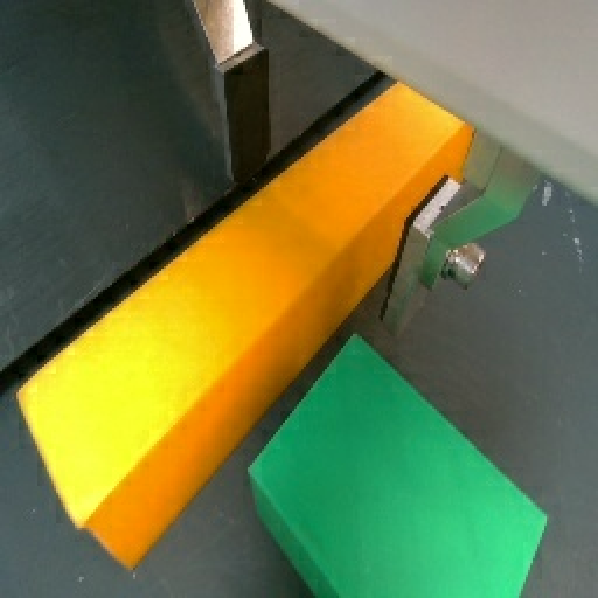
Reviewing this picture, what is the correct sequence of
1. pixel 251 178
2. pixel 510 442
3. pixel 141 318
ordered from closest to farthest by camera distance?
1. pixel 141 318
2. pixel 510 442
3. pixel 251 178

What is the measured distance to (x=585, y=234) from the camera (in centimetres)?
18.0

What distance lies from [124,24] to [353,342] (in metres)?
0.140

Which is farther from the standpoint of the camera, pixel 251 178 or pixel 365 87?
pixel 365 87

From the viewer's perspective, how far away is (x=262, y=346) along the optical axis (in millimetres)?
108

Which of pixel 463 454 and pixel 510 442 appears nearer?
pixel 463 454

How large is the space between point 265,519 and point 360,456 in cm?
3.5

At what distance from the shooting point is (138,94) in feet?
0.516

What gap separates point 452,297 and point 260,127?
0.100 metres

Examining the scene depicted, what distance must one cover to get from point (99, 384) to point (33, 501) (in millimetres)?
51

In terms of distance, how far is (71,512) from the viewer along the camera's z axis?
8.2cm

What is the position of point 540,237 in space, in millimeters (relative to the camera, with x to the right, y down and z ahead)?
(123, -24, 178)

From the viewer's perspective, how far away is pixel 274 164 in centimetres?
20.2

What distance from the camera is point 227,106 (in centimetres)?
13.9

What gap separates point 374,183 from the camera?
0.455 feet

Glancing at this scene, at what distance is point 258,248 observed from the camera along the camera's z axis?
122 mm

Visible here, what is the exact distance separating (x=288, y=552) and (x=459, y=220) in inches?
3.28

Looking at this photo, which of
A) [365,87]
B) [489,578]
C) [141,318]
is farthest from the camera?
[365,87]

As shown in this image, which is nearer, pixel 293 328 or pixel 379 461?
pixel 379 461

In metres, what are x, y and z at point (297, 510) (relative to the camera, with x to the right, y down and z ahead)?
(0.001, 0.038, 0.089)

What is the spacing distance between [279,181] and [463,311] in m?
0.088

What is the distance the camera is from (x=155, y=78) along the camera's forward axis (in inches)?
6.35

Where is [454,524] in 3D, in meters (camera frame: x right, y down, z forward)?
(0.039, 0.040, 0.087)
